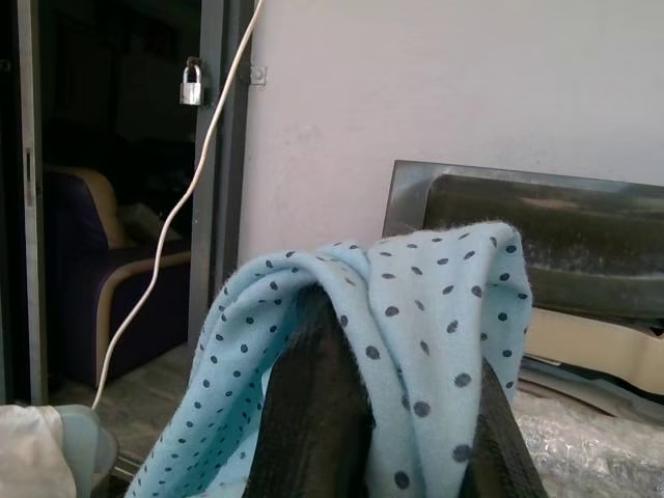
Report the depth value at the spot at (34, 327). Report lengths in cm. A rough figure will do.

123

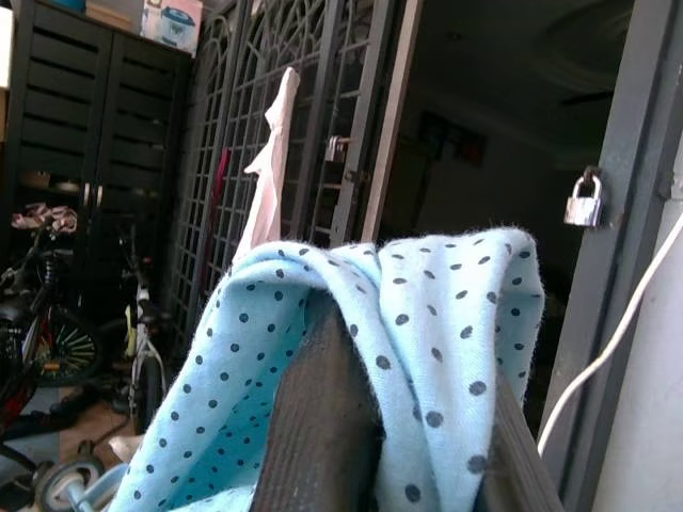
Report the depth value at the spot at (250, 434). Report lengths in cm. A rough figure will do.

10

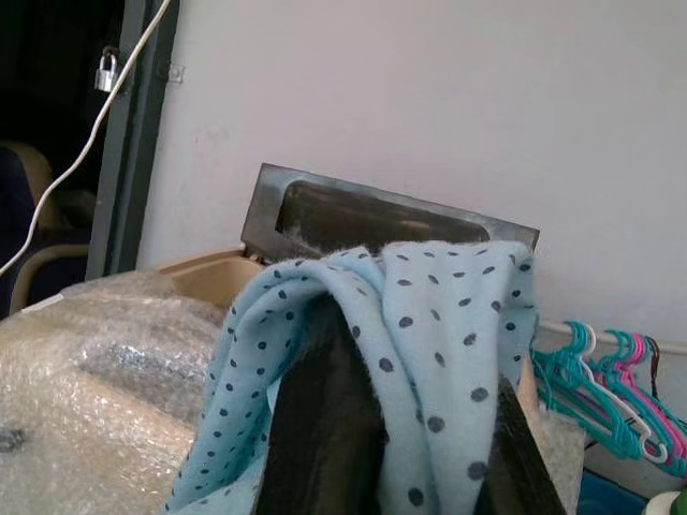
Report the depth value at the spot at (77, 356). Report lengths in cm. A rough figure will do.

34

